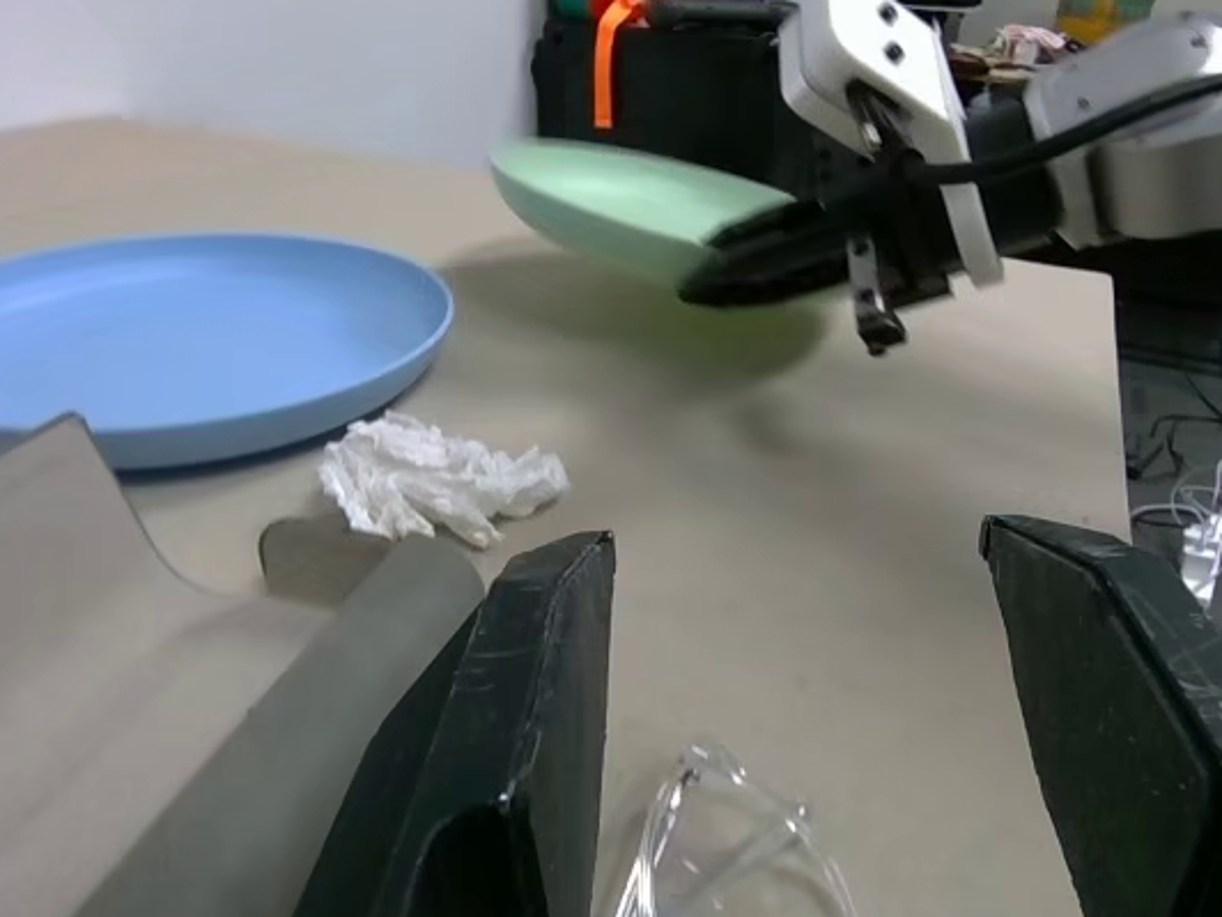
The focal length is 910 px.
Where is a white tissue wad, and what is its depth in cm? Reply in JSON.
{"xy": [400, 479], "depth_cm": 26.7}
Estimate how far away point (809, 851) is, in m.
0.182
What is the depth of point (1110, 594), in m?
0.076
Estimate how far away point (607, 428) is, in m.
0.328
